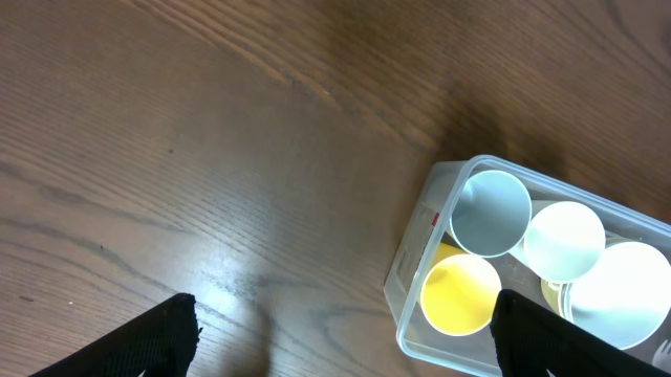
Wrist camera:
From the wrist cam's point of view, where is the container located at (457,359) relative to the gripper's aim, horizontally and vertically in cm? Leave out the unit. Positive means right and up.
(10.9, -20.5)
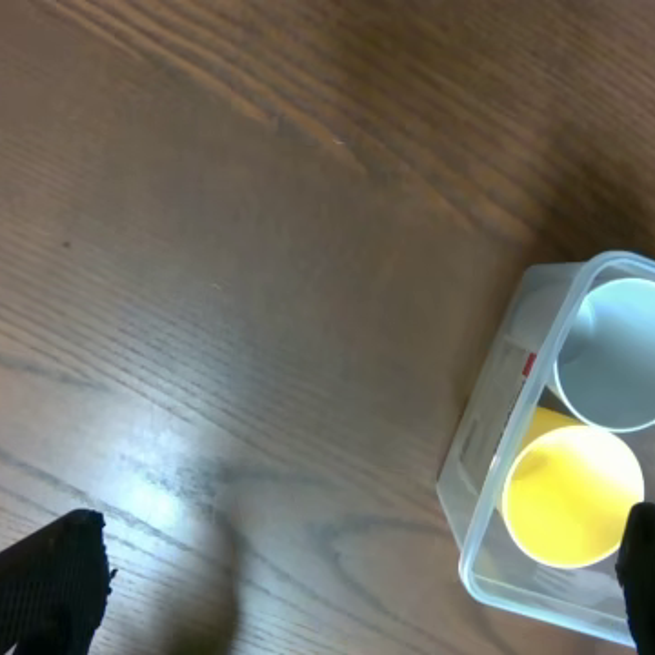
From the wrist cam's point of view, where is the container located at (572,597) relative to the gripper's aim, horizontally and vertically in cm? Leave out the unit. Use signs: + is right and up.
(12.4, -21.0)
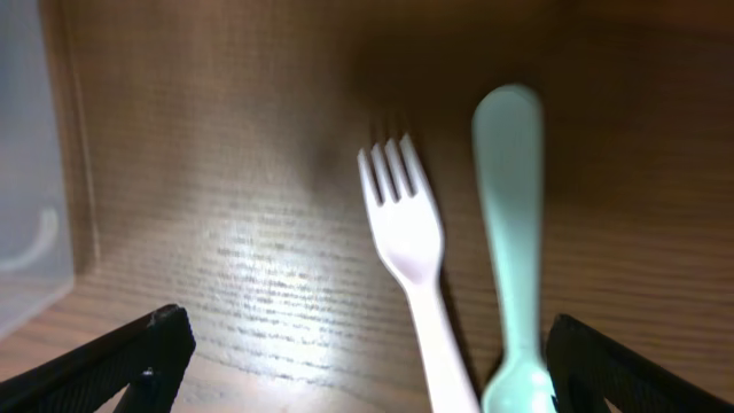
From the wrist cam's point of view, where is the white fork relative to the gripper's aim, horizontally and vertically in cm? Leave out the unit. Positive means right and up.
(1.5, 0.8)
